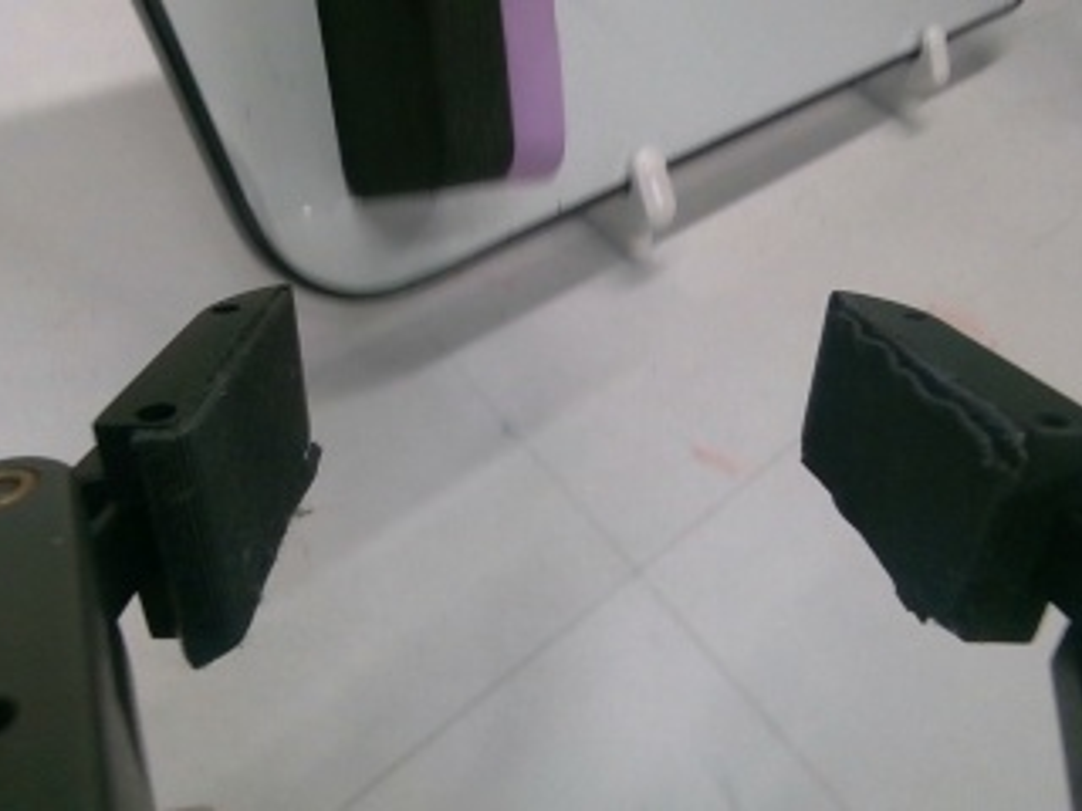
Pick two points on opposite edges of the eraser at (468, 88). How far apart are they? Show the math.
Actual size ≈ 4.9 cm
Endpoints: (333, 101), (559, 80)
Apparent size = √((559 - 333)² + (101 - 80)²) = 227 px
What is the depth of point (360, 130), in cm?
15.9
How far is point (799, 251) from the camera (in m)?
0.26
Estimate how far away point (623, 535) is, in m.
0.18
